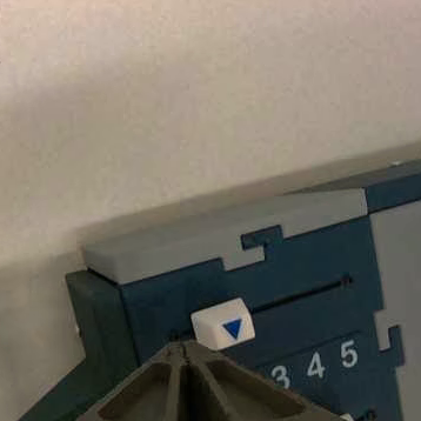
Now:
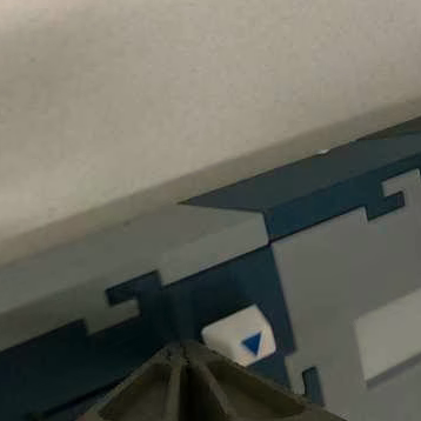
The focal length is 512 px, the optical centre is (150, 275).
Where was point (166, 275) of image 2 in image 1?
[287, 230]
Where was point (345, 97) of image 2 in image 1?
[413, 121]
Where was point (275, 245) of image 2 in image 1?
[373, 216]
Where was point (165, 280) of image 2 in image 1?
[286, 233]
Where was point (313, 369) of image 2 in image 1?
[397, 327]
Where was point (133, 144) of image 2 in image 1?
[234, 146]
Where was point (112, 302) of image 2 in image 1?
[244, 247]
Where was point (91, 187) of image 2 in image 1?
[196, 179]
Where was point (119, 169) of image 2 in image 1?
[221, 166]
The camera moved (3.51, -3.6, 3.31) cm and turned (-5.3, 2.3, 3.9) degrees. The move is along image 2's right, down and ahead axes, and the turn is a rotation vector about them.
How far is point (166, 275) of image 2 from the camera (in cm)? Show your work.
Match in image 1: (287, 230)
Lens distortion: small
With the camera's turn undone = (287, 230) rotated by (5.3, -2.3, -3.9) degrees = (262, 174)
Parallax in y = 174 − 275 = -101 px
Pixels from centre = 174 − 275 = -101 px
Depth = (focal length × move down − pixels from centre × move ahead) ÷ parallax = (512 × (-3.6) − (-101) × 3.31) ÷ (-101) = (-1843.2 − (-334.31)) ÷ (-101) = -1508.89 ÷ (-101) = 14.9 cm
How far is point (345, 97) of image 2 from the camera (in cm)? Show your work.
Match in image 1: (413, 121)
Lens distortion: small
With the camera's turn undone = (413, 121) rotated by (5.3, -2.3, -3.9) degrees = (383, 54)
Parallax in y = 54 − 97 = -43 px
Pixels from centre = 54 − 275 = -221 px
Depth = (focal length × move down − pixels from centre × move ahead) ÷ parallax = (512 × (-3.6) − (-221) × 3.31) ÷ (-43) = (-1843.2 − (-731.51)) ÷ (-43) = -1111.69 ÷ (-43) = 25.9 cm
